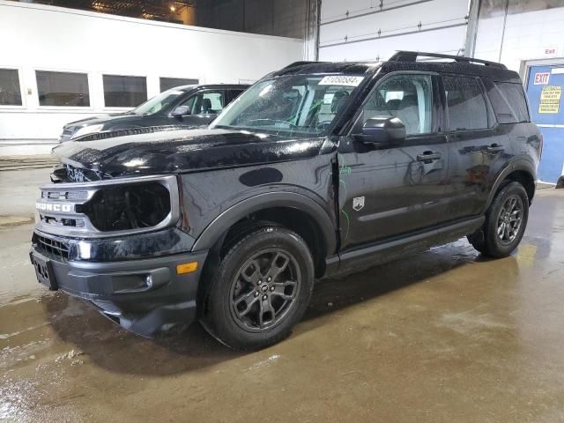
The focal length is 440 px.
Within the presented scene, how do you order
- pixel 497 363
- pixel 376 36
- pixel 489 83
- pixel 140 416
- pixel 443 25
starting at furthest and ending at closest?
pixel 376 36 → pixel 443 25 → pixel 489 83 → pixel 497 363 → pixel 140 416

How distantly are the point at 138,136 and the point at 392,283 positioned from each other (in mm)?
2504

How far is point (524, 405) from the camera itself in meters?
2.28

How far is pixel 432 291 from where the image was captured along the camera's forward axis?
149 inches

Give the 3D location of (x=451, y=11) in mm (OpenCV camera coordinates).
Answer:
(4176, -4935, 10711)

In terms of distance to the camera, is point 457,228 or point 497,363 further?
point 457,228

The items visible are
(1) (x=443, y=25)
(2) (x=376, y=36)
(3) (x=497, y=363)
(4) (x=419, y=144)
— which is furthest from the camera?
(2) (x=376, y=36)

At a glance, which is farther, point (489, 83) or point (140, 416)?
point (489, 83)

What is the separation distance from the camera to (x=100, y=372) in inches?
100

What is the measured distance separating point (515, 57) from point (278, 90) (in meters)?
7.91

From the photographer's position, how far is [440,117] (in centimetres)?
360

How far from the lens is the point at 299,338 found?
2.94 m

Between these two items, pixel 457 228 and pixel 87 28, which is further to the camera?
pixel 87 28

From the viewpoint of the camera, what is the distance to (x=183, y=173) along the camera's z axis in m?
2.28

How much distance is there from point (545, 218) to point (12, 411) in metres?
6.77

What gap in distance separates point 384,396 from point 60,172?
2551mm

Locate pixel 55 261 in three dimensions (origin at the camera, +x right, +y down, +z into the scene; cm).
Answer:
(-126, 28, 241)

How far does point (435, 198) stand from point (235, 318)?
6.48 feet

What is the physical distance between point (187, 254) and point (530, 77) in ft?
31.2

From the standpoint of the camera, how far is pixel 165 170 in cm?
226

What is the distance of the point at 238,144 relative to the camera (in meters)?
2.59

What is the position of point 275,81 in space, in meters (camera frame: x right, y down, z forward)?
(-0.06, -1.12, 3.74)

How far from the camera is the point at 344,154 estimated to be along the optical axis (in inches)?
114
